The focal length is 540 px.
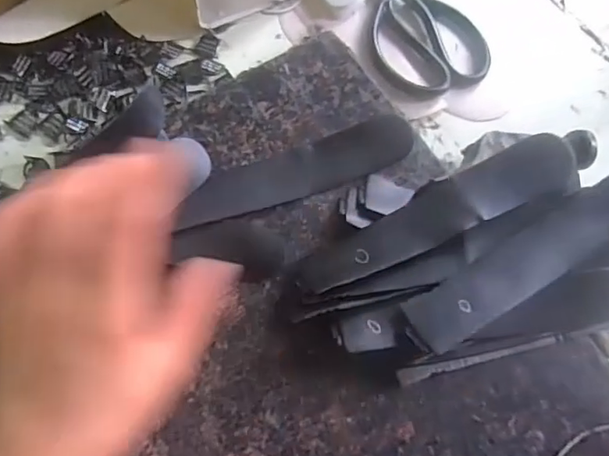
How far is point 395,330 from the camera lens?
1.085 ft

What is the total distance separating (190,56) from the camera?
16.69 inches

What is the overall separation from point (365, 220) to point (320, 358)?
93 millimetres

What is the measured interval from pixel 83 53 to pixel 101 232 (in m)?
0.24

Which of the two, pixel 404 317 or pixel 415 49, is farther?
pixel 415 49

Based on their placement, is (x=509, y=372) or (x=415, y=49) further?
(x=415, y=49)

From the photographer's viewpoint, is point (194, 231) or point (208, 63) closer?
point (194, 231)

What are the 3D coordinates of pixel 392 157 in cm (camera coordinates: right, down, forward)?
(6.1, -5.2, 38.9)

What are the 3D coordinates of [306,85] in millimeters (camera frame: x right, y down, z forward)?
(0, -110, 404)

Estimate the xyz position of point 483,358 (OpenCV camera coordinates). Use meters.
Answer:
(0.109, 0.079, 0.355)

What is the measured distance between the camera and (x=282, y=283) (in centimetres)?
35.6

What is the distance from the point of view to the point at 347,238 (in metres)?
0.36

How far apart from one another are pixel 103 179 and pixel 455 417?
0.822 feet

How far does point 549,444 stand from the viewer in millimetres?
350

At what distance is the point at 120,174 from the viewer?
0.24 meters

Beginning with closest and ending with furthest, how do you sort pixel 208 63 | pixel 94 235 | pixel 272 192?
pixel 94 235 → pixel 272 192 → pixel 208 63

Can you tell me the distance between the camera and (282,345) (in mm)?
347

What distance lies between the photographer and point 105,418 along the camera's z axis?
0.25 m

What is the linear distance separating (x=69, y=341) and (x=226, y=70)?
0.26 m

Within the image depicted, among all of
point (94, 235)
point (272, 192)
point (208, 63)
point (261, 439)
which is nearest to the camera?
point (94, 235)

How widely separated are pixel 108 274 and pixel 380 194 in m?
0.20

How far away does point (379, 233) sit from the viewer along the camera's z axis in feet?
1.17

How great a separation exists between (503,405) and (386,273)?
107 millimetres
